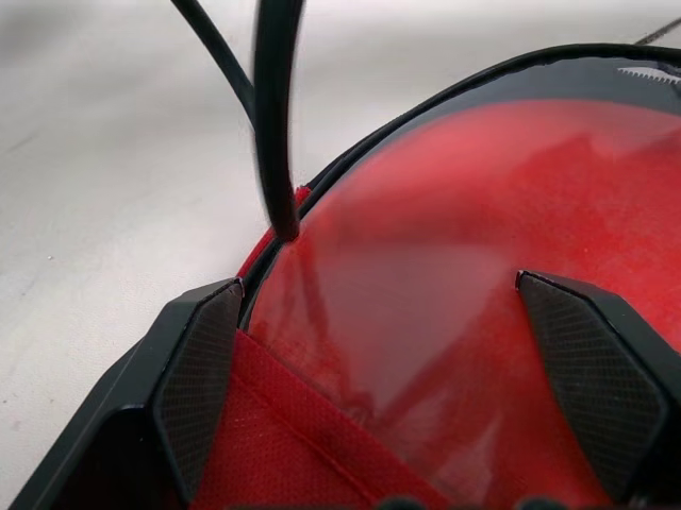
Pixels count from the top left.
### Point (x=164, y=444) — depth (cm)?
6.1cm

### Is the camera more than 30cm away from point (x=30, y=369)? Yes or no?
No

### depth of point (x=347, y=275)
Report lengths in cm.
10.8cm

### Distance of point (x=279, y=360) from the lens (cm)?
9.8cm

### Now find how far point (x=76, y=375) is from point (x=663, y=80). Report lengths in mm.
205mm

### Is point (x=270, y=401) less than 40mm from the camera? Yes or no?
No

